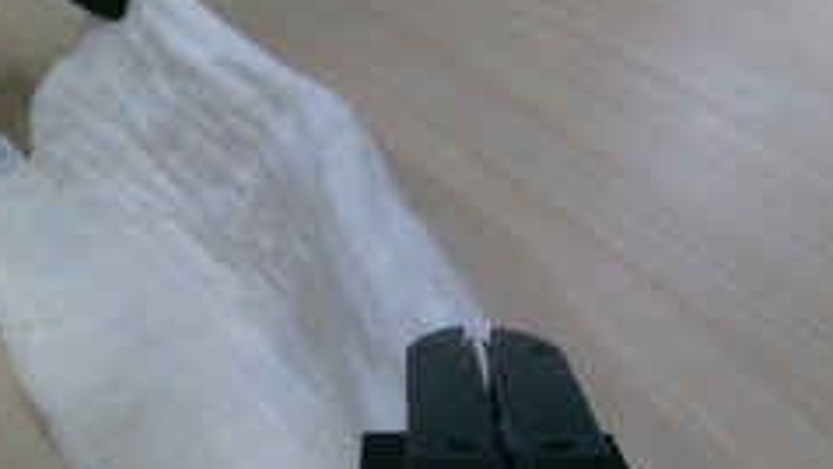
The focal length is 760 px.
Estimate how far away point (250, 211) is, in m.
0.225
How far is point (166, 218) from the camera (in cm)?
25.1
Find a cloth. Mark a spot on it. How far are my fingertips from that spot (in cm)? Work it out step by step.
Where the fingertips would meet: pixel (471, 390), depth ≈ 11.2 cm
Cloth: pixel (204, 267), depth ≈ 23.6 cm
Ahead = object depth - fingertip depth = 23.6 - 11.2 = 12.4 cm
Right of the fingertips ≈ -7.3 cm
Down from the fingertips ≈ -3.1 cm
Total distance = sqrt(ahead^2 + right^2 + down^2) = sqrt(12.4^2 + (-7.3)^2 + (-3.1)^2) = 14.7 cm
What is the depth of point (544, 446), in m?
0.081
